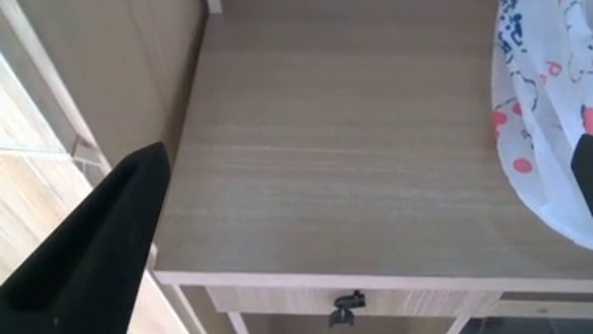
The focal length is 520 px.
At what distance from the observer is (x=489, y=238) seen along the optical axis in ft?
1.46

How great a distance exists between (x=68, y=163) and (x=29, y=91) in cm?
7.2

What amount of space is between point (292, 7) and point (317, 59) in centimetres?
9.1

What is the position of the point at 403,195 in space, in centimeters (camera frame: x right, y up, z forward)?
(9.4, -2.6, 47.2)

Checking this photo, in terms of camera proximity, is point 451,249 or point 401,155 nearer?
point 451,249

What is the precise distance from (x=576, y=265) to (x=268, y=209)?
261 millimetres

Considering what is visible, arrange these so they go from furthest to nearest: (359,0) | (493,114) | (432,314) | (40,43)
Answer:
1. (359,0)
2. (432,314)
3. (493,114)
4. (40,43)

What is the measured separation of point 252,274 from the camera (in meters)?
0.43

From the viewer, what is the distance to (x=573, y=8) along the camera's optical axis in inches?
16.76

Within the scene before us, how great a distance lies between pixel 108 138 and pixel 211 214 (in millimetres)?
108

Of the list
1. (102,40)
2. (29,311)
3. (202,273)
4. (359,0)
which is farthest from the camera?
(359,0)

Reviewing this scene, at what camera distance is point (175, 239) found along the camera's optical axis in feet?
1.49

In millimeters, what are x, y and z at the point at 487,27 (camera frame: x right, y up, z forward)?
(215, 157, 600)

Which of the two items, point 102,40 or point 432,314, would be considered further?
point 432,314

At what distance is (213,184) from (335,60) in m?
0.19

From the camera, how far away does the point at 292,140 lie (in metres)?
0.51

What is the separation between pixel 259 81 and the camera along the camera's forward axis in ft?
1.82

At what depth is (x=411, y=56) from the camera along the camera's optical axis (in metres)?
0.57

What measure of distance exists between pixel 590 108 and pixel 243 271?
0.30 meters

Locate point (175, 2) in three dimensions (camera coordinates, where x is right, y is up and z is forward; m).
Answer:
(-0.120, 0.161, 0.531)

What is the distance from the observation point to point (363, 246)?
44.4 centimetres

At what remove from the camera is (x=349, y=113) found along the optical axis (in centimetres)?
52.8
